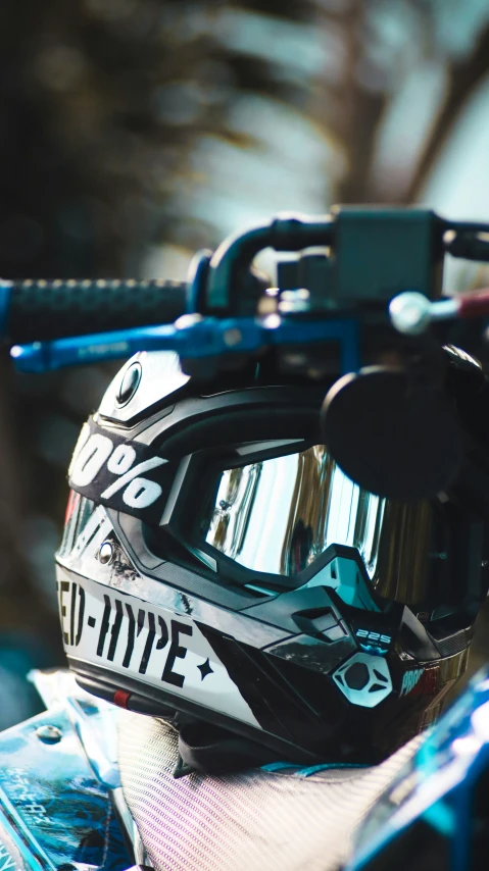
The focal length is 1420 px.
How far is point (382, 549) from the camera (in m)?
0.999
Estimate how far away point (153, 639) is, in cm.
100.9
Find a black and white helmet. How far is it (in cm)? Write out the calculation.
Location: (253, 575)
Edge pixels: (79, 441), (434, 716)
Apparent span = sqrt((434 - 79)^2 + (716 - 441)^2) = 449 px
Real span ≈ 31.6 cm
Distance from the camera = focal length * real span / apparent span = 1420 * 31.6 / 449 = 99.9 cm
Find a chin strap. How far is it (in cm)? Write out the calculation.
Location: (216, 751)
Edge pixels: (179, 748), (276, 756)
Apparent span = sqrt((276 - 179)^2 + (756 - 748)^2) = 97 px
Real span ≈ 6.8 cm
Distance from the camera = focal length * real span / apparent span = 1420 * 6.8 / 97 = 99.5 cm
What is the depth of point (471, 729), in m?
0.741
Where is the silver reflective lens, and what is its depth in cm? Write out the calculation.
Location: (292, 514)
Edge pixels: (210, 514), (382, 512)
Apparent span = sqrt((382 - 210)^2 + (514 - 512)^2) = 172 px
Real span ≈ 12.0 cm
Distance from the camera = focal length * real span / apparent span = 1420 * 12.0 / 172 = 99.1 cm
